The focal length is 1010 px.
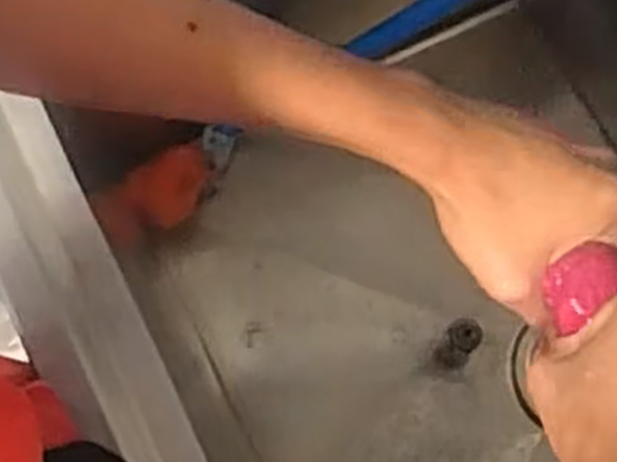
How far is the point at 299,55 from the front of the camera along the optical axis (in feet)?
1.348

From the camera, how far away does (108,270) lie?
56.4cm

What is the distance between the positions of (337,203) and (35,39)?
1.766 ft

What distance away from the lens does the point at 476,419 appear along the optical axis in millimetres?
852

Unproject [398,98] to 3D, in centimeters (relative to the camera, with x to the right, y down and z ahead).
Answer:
(3.8, -5.6, 41.8)

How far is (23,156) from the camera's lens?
22.09 inches

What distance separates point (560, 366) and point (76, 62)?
233 millimetres

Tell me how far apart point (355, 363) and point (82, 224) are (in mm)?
411

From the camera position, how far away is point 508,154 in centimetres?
42.7

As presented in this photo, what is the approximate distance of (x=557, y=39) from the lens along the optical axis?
3.121ft

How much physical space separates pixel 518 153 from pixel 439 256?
1.506 feet

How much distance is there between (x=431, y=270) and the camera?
88.1 centimetres

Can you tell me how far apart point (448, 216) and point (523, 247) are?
0.035 metres

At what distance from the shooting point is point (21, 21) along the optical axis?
1.271 ft

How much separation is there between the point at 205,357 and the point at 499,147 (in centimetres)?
50.6

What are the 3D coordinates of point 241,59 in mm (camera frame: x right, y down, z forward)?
(-26, -69, 403)

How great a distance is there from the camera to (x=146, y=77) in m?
0.404

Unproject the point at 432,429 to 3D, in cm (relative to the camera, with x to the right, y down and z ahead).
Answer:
(10.7, 16.9, 86.2)
